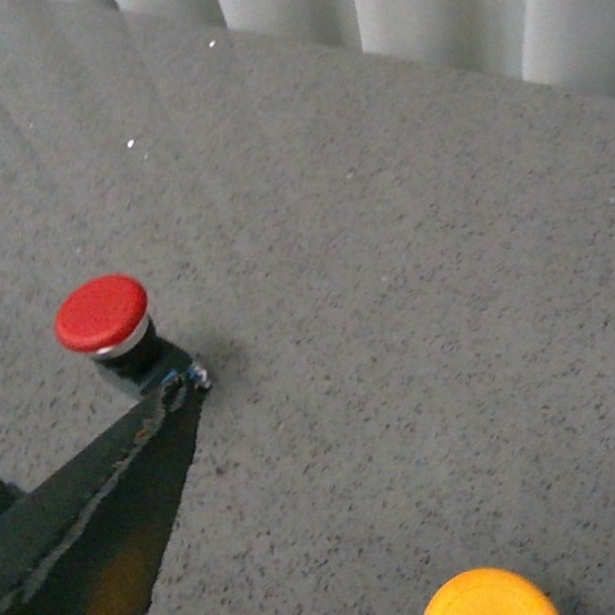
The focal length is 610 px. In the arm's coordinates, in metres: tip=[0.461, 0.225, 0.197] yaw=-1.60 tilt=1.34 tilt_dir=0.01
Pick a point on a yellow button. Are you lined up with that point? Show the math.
Yellow button: pixel (482, 591)
Going straight down, the gripper lands at: (457, 588)
Offset right in the image ≈ 0.007 m
Offset up in the image ≈ -0.001 m
Image right, in the arm's axes = (cos(yaw), sin(yaw)) = (cos(-1.60), sin(-1.60)) = (-0.029, -1.000)
Image up, in the arm's axes = (-sin(yaw), cos(yaw)) = (1.000, -0.029)
Move = offset right · image right + offset up · image up = 0.007 · (-0.029, -1.000) + (-0.001) · (1.000, -0.029) = (-0.001, -0.007) m
Goal = tip + move = (0.461, 0.225) + (-0.001, -0.007) = (0.460, 0.218) m
Length of the move = √((-0.001)² + (-0.007)²) = 0.007 m
Lined up (within 0.02 m)? 0.007 < 0.02, so yes
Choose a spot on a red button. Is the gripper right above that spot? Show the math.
Red button: pixel (105, 308)
Going straight down, the gripper lands at: (457, 588)
Offset right in the image ≈ -0.131 m
Offset up in the image ≈ 0.105 m
Image right, in the arm's axes = (cos(yaw), sin(yaw)) = (cos(-1.60), sin(-1.60)) = (-0.029, -1.000)
Image up, in the arm's axes = (-sin(yaw), cos(yaw)) = (1.000, -0.029)
Move = offset right · image right + offset up · image up = -0.131 · (-0.029, -1.000) + 0.105 · (1.000, -0.029) = (0.109, 0.128) m
Goal = tip + move = (0.461, 0.225) + (0.109, 0.128) = (0.570, 0.353) m
Length of the move = √(0.109² + 0.128²) = 0.168 m
Lined up (within 0.02 m)? 0.168 ≥ 0.02, so no
